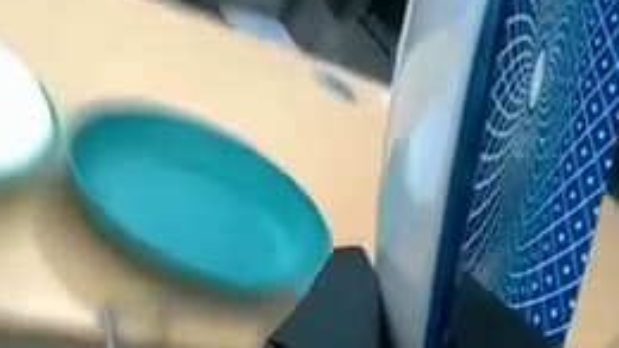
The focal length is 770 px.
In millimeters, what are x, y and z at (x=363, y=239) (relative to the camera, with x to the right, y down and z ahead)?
(56, 69, 818)

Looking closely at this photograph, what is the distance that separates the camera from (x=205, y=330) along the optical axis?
0.554 m

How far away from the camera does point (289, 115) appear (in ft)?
3.342

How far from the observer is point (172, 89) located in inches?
35.00

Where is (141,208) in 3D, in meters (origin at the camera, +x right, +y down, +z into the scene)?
(-0.139, 0.028, 0.636)

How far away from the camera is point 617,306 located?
1057 mm

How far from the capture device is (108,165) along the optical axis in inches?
25.51

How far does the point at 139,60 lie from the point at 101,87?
0.382 ft

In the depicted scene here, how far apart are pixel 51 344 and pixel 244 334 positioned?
5.68 inches

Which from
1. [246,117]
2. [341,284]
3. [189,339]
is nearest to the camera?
[341,284]

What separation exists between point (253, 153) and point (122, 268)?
0.237 metres

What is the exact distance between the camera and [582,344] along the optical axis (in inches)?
35.11

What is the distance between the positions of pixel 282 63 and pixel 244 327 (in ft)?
2.183

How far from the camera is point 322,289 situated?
0.090 meters

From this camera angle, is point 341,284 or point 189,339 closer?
point 341,284

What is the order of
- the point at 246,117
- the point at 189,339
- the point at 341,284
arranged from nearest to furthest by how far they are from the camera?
the point at 341,284
the point at 189,339
the point at 246,117

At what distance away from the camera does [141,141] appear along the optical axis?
69.9cm

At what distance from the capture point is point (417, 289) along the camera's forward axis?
8.3 centimetres

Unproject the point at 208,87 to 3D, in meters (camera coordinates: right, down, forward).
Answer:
(-0.126, -0.108, 0.953)

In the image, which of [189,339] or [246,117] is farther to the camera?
[246,117]

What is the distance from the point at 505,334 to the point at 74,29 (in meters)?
0.879

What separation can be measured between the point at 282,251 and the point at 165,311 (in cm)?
16.5
